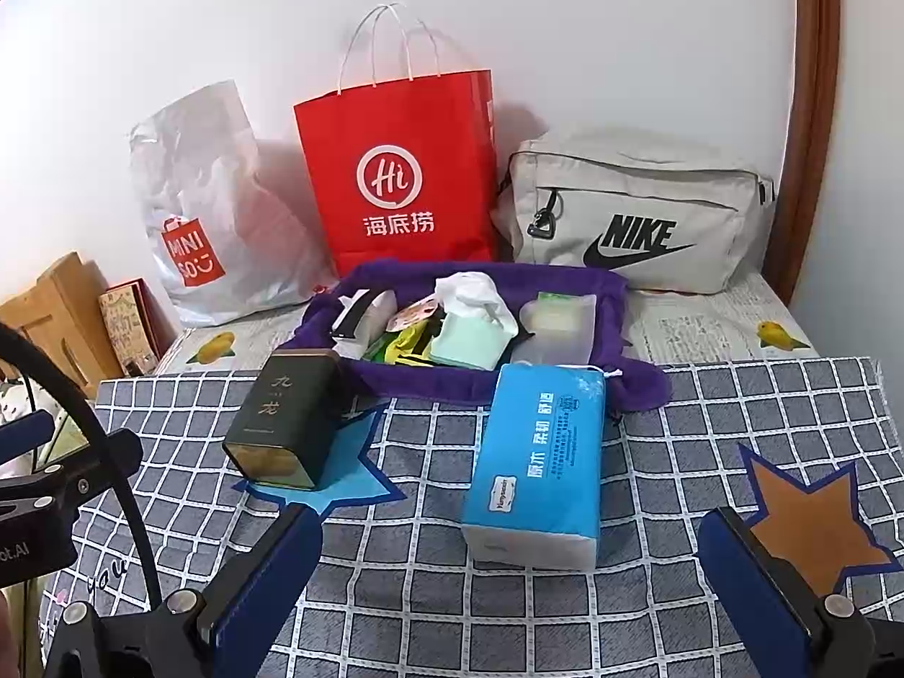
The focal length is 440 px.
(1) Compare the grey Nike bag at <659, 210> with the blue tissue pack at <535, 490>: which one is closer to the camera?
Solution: The blue tissue pack is in front.
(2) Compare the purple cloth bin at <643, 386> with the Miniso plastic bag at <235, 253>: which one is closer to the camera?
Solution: The purple cloth bin is in front.
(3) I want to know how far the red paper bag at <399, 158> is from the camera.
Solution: I'd say 47 cm.
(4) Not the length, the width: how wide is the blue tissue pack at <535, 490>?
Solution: 8 cm wide.
